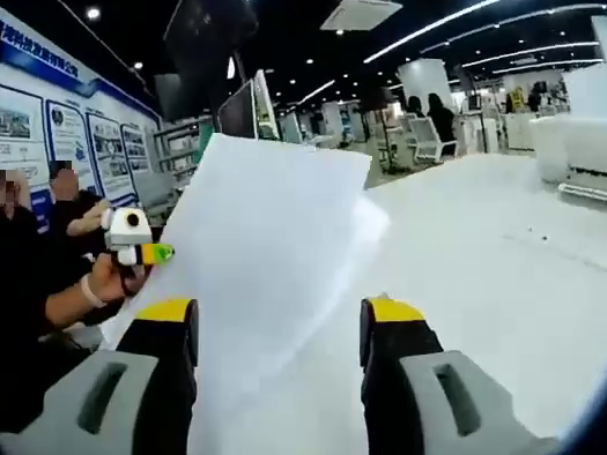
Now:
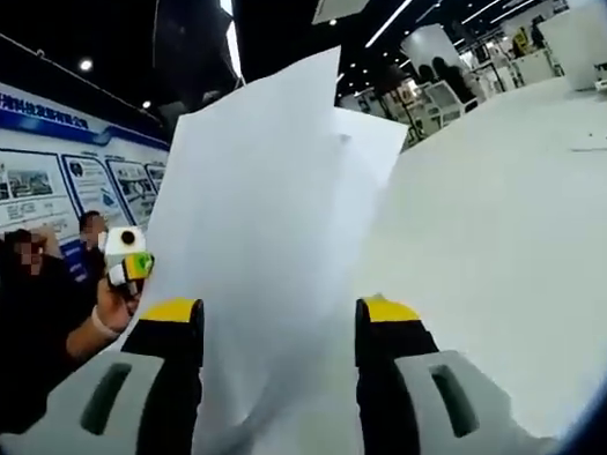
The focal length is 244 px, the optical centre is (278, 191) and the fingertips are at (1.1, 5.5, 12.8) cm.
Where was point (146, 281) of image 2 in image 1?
[155, 266]
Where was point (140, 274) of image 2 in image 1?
[157, 261]
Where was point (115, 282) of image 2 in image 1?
[123, 261]
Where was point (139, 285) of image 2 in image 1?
[147, 269]
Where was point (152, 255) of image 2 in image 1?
[173, 249]
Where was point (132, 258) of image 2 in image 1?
[151, 246]
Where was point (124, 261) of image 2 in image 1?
[139, 246]
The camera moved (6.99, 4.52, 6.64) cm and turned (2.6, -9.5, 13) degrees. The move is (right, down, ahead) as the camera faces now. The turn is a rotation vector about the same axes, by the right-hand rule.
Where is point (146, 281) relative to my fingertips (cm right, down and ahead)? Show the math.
Match in image 1: (155, 266)
Lens distortion: too large to triangulate
Estimated depth ≈ 22.3 cm
Right of the camera ≈ -14.3 cm
Down from the camera ≈ 9.7 cm
From the fingertips = (right, down, depth) − fingertips = (-14.3, 9.7, 22.3) − (1.1, 5.5, 12.8) = (-15.4, 4.2, 9.5) cm
Between the fingers? no
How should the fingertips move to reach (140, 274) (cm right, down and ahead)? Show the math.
Match in image 1: (157, 261)
Lens distortion: too large to triangulate
Estimated depth ≈ 21.5 cm
Right of the camera ≈ -14.4 cm
Down from the camera ≈ 8.7 cm
From the fingertips = (right, down, depth) − fingertips = (-14.4, 8.7, 21.5) − (1.1, 5.5, 12.8) = (-15.5, 3.2, 8.7) cm
Between the fingers? no
